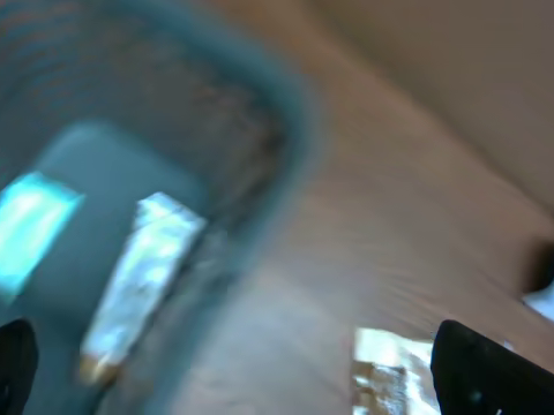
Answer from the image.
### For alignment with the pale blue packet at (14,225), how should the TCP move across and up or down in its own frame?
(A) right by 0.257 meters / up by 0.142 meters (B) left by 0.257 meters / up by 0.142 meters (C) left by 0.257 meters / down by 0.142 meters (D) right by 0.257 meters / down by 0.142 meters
C

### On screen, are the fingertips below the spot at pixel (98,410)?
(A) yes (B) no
B

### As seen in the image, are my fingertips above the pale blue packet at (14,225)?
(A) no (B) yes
A

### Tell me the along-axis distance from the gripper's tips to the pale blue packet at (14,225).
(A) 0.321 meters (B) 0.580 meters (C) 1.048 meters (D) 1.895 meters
A

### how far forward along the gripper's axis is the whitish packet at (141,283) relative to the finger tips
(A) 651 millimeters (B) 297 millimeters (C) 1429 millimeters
B

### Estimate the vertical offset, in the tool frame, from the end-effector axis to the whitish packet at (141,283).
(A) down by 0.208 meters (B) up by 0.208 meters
A

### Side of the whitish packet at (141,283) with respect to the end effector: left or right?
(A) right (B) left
B

